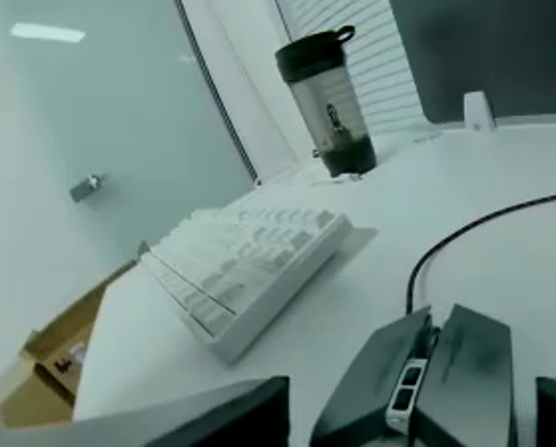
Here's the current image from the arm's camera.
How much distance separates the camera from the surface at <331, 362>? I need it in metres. 0.150
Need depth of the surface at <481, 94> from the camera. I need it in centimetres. 32.8
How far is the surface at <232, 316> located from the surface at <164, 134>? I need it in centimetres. 161.6
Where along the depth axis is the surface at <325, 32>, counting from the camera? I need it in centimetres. 34.9
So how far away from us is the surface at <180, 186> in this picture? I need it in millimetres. 1693
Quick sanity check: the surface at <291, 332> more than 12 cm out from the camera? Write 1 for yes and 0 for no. 1
